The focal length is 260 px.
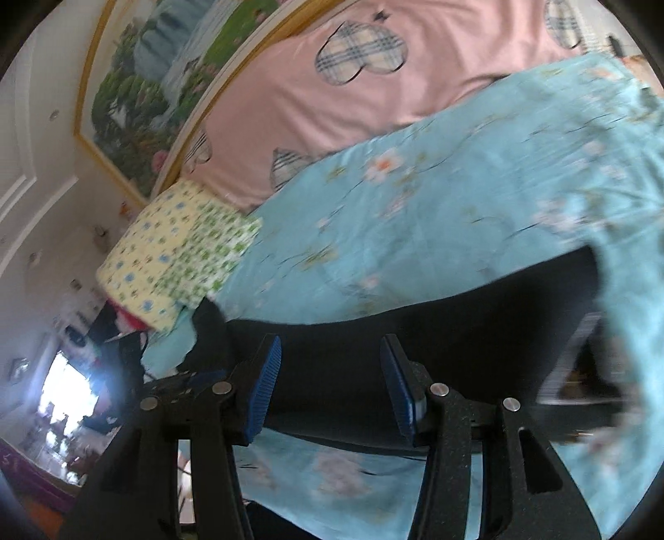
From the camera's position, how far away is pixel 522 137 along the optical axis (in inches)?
9.29

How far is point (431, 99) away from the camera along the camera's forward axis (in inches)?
17.51

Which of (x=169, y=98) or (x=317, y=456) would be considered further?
(x=169, y=98)

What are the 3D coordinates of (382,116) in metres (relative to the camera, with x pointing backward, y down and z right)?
(-0.514, -0.373, 0.126)

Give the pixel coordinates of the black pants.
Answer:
(415, 345)

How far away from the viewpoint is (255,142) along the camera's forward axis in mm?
641

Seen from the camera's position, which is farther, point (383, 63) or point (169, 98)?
point (169, 98)

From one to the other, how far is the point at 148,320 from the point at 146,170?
1036 mm

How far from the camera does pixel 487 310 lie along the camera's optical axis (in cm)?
14.3

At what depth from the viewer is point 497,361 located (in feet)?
0.40

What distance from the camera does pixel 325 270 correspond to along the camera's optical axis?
0.40 meters

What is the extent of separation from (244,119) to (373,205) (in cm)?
46.9

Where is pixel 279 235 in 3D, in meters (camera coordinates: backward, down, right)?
(-0.627, -0.095, -0.126)

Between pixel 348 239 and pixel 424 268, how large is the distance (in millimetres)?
185

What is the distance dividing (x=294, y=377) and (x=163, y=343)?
26.26 inches

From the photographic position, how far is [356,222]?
43.5cm

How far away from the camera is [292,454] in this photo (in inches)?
8.04

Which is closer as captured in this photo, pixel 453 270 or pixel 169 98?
pixel 453 270

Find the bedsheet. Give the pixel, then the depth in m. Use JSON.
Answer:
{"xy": [415, 208], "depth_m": 0.332}
